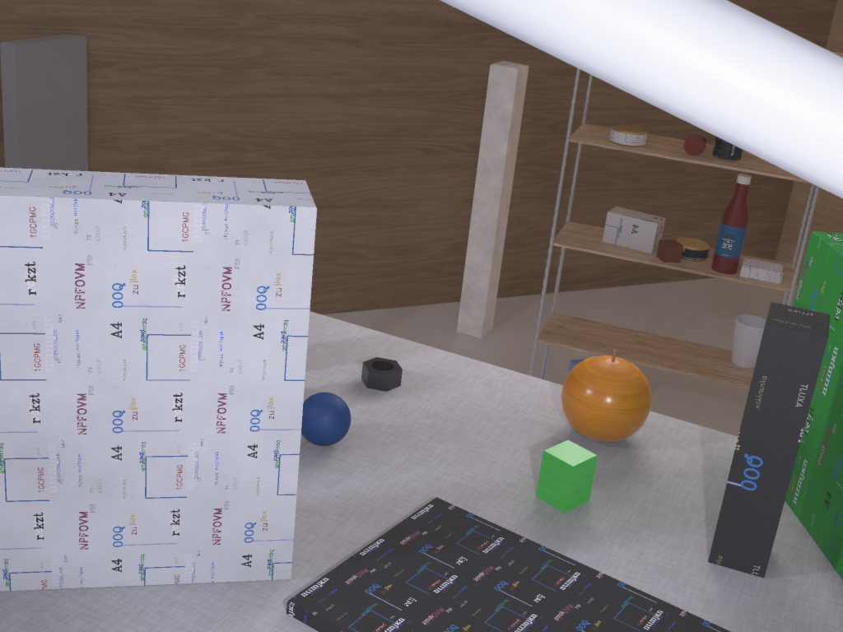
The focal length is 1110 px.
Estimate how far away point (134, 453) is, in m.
0.663
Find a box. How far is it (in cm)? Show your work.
Pixel: (769, 437)
Edge pixels: (738, 571), (802, 308)
Size in pixels = √((802 − 738)² + (571 − 308)²) = 271 px
Actual size ≈ 19.2 cm
Distance from the camera = focal length × actual size / size in pixels = 1110 × 19.2 / 271 = 78.6 cm
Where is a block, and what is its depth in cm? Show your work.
Pixel: (566, 476)
Edge pixels: (559, 509), (572, 442)
Size in pixels = √((572 − 559)² + (509 − 442)²) = 68 px
Actual size ≈ 5.2 cm
Distance from the camera = focal length × actual size / size in pixels = 1110 × 5.2 / 68 = 84.9 cm
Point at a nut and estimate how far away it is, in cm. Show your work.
Pixel: (381, 374)
Edge pixels: (362, 371), (401, 377)
Size in pixels = √((401 − 362)² + (377 − 371)²) = 39 px
Actual size ≈ 3.6 cm
Distance from the camera = focal length × actual size / size in pixels = 1110 × 3.6 / 39 = 102.5 cm
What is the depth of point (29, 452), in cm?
64.8
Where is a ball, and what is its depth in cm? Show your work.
Pixel: (325, 419)
Edge pixels: (326, 392), (326, 445)
Size in pixels = 445 − 392 = 53 px
Actual size ≈ 4.1 cm
Distance from the camera = focal length × actual size / size in pixels = 1110 × 4.1 / 53 = 85.9 cm
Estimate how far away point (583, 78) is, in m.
3.561
